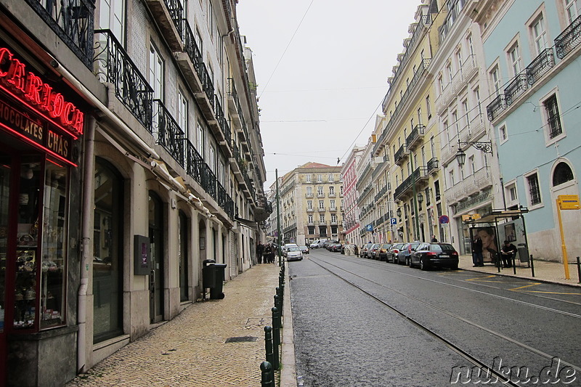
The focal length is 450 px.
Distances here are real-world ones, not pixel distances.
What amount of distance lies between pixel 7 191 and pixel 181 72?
8.96 meters

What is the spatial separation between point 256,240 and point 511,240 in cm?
3298

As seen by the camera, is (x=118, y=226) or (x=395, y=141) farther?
(x=395, y=141)

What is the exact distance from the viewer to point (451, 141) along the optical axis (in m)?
32.8

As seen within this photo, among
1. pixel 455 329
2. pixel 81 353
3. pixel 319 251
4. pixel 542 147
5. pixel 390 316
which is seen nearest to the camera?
pixel 81 353

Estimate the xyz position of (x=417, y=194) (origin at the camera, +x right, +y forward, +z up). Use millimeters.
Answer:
(11594, 41469, -66)

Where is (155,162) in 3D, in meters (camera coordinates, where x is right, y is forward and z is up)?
(-2.29, 7.66, 0.53)

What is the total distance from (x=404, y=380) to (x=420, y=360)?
0.88 meters

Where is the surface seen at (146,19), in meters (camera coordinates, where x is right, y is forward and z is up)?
(-3.20, 10.06, 3.87)

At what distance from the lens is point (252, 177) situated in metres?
41.1

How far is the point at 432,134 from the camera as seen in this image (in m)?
37.0

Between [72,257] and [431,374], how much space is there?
4618 mm

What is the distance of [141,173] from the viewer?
8.76 meters

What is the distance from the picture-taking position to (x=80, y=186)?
6.00 meters

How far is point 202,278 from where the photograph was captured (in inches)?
521

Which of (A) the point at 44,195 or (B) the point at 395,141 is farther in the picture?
(B) the point at 395,141

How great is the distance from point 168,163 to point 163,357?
4.75m

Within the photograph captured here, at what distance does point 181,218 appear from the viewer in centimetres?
1350

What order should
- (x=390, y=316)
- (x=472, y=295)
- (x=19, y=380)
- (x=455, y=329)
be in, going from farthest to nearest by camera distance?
(x=472, y=295)
(x=390, y=316)
(x=455, y=329)
(x=19, y=380)

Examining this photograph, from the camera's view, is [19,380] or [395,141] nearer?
[19,380]

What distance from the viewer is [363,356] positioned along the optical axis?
246 inches

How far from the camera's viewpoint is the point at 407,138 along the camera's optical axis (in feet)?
140

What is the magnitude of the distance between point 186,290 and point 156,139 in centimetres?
519
